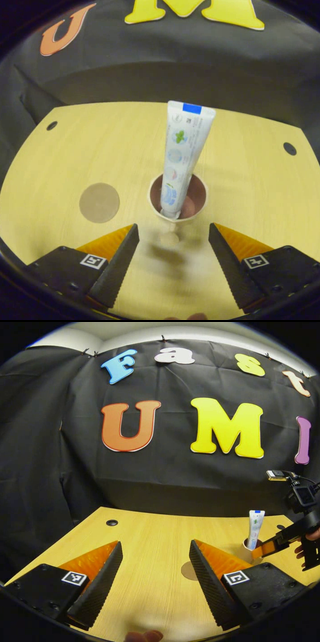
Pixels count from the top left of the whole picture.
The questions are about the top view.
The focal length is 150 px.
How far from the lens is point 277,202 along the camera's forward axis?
0.733 feet

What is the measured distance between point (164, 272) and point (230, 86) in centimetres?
50.1

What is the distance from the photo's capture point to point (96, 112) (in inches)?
18.22

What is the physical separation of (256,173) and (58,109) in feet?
2.570

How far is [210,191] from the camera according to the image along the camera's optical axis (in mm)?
258

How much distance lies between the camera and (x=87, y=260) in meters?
0.065

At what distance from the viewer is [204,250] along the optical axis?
7.51 inches

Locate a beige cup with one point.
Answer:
[198,209]

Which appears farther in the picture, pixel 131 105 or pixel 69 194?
pixel 131 105

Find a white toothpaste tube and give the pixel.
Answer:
(184, 151)

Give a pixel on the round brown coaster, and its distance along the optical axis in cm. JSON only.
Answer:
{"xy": [99, 202], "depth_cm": 25.8}

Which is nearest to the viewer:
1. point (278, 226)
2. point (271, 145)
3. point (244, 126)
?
point (278, 226)

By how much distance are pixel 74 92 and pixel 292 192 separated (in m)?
0.758

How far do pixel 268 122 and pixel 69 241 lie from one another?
646 millimetres

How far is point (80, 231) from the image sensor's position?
22.2 cm

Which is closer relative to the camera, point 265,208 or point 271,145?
point 265,208

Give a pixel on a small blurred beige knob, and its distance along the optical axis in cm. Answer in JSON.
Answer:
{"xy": [169, 239], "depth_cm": 21.1}

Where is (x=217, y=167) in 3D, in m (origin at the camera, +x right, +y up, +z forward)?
(0.118, -0.016, 0.289)

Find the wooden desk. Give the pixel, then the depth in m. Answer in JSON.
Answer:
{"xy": [261, 196], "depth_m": 0.239}

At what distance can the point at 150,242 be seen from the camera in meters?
0.208

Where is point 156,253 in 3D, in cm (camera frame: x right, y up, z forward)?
(-1.0, -16.8, 19.6)

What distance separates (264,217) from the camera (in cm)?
21.0
